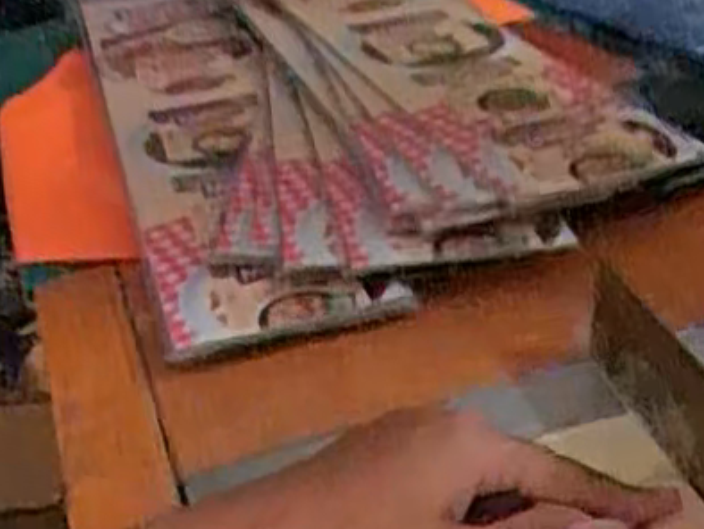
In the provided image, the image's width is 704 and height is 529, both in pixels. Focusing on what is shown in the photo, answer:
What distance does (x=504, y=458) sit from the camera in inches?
17.68

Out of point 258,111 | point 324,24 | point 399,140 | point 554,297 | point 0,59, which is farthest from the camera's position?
point 0,59

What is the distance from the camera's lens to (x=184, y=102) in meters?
0.888

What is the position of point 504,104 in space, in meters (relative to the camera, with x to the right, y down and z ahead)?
(0.098, -0.102, 0.749)

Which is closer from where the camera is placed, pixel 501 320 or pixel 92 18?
pixel 501 320

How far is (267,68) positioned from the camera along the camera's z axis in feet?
3.035

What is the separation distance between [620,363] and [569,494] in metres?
0.119

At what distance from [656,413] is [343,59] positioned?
44.0 centimetres

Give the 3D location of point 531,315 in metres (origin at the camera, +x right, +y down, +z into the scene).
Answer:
(0.094, 0.026, 0.606)

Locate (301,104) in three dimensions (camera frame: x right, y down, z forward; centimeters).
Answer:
(-3.8, -12.1, 90.0)

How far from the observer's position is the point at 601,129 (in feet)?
2.345

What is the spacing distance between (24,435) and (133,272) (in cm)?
121.7

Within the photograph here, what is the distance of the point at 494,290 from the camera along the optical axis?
0.627m

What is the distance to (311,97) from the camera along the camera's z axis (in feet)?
2.978

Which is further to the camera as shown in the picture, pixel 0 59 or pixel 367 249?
pixel 0 59

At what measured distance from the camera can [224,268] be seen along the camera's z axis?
26.55 inches

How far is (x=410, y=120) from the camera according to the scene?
743 mm

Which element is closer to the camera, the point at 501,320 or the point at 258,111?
the point at 501,320

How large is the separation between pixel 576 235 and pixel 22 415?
140.7cm

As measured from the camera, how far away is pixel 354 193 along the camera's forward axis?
69.9 cm

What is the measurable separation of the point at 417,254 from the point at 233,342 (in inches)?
4.36

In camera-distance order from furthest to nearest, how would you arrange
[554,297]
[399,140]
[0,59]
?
[0,59], [399,140], [554,297]

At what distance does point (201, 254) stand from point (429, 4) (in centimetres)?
36.5
